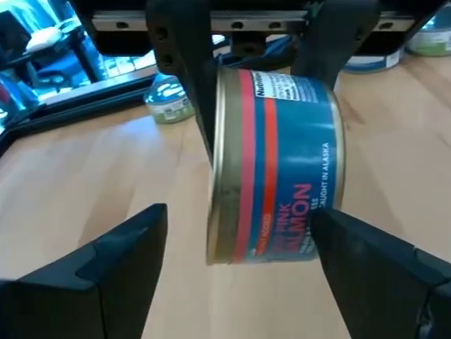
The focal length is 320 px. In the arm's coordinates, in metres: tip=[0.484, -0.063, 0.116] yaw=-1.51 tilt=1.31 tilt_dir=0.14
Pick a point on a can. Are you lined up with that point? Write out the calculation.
Can: at (277, 154)
Spot straight below the gripper: (243, 218)
Gap right in the picture ≈ 0.016 m
Gap up in the picture ≈ 0.012 m
Picture right, in the arm's axes = (cos(yaw), sin(yaw)) = (cos(-1.51), sin(-1.51)) = (0.061, -0.998)
Picture up, in the arm's axes = (-sin(yaw), cos(yaw)) = (0.998, 0.061)
Move = gap right · picture right + gap up · picture up = 0.016 · (0.061, -0.998) + 0.012 · (0.998, 0.061) = (0.013, -0.015) m
Goal = tip + move = (0.484, -0.063) + (0.013, -0.015) = (0.497, -0.078) m
Length of the move = √(0.013² + (-0.015)²) = 0.01985 m
Lined up (within 0.02 m)? 0.01985 < 0.02, so yes
